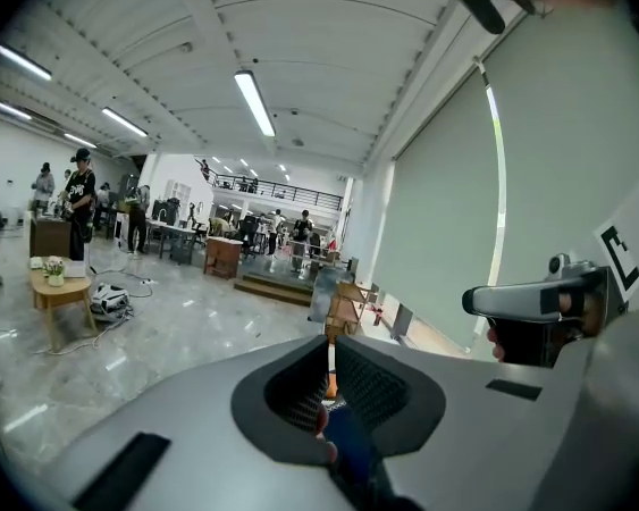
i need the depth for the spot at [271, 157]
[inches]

126.3 inches

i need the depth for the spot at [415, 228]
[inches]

53.4 inches

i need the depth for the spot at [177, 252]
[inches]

131.7 inches

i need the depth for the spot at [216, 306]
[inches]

80.8 inches

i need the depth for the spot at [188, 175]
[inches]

164.5 inches

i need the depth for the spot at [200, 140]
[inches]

117.5 inches

